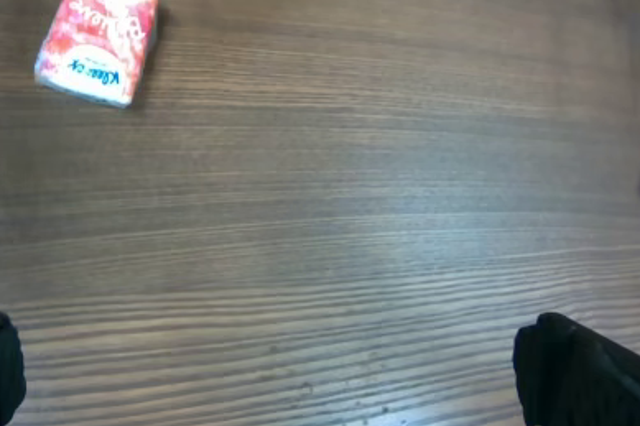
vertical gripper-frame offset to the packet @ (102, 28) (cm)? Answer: 0.2 up
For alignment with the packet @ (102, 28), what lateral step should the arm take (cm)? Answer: 9.9 to the left
